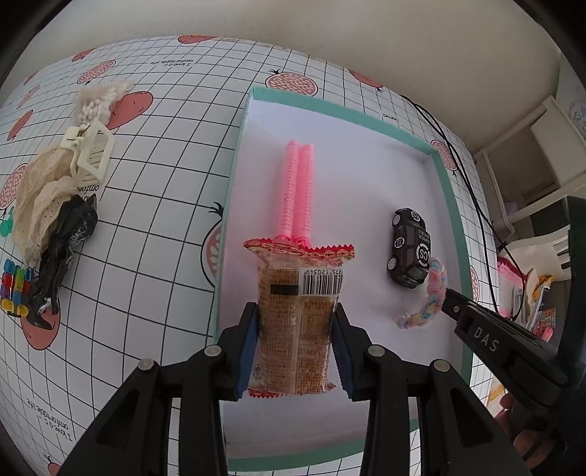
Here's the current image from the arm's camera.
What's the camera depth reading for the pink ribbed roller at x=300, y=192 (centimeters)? 14.9 cm
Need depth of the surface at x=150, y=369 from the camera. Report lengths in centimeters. 6.0 cm
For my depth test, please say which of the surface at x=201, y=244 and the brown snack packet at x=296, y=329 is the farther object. The surface at x=201, y=244
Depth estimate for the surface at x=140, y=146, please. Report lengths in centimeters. 15.2 cm
